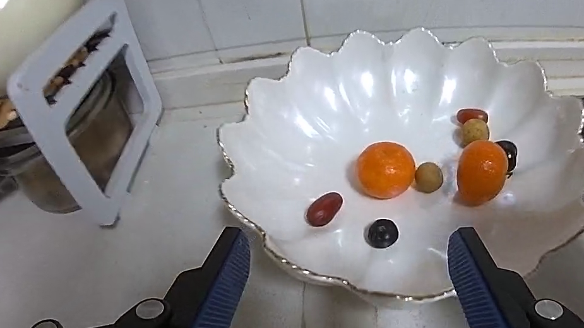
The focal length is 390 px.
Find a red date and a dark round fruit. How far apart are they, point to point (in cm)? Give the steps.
Red date: pixel (323, 209), depth: about 28.1 cm
Dark round fruit: pixel (382, 232), depth: about 26.4 cm
Difference across the image: about 4.4 cm
Depth difference = 28.1 - 26.4 = 1.7 cm
Total distance = sqrt(difference across the image^2 + depth difference^2) = sqrt(4.4^2 + 1.7^2) = 4.7 cm
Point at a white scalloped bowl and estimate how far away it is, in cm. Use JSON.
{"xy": [404, 84], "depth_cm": 38.3}
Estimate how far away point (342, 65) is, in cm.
37.4
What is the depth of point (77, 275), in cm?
26.5
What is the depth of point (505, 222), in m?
0.269
